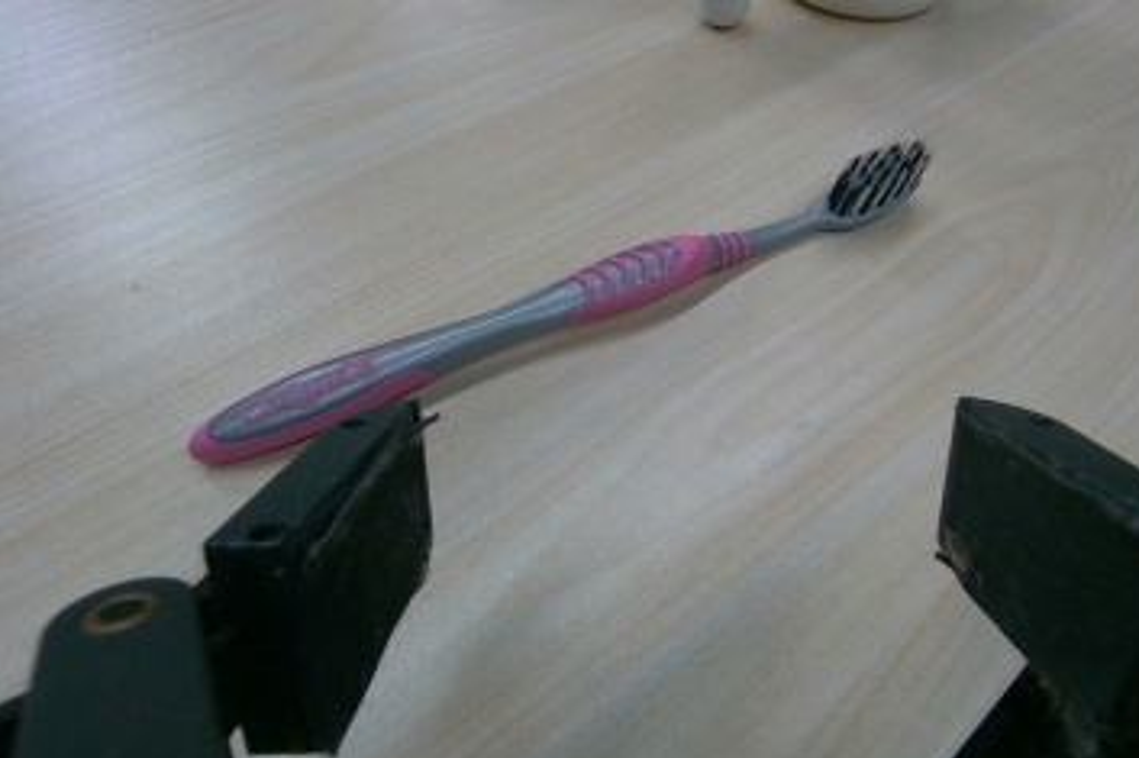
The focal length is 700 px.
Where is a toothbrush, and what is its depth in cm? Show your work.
Pixel: (559, 308)
Endpoints: (192, 448), (927, 165)
Size in the image = sqrt((927 - 192)^2 + (448 - 165)^2) = 788 px
Real size ≈ 19.1 cm
Distance = focal length * real size / size in the image = 700 * 19.1 / 788 = 17.0 cm
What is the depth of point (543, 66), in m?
0.225
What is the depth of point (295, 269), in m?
0.170
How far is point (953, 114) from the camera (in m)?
0.222
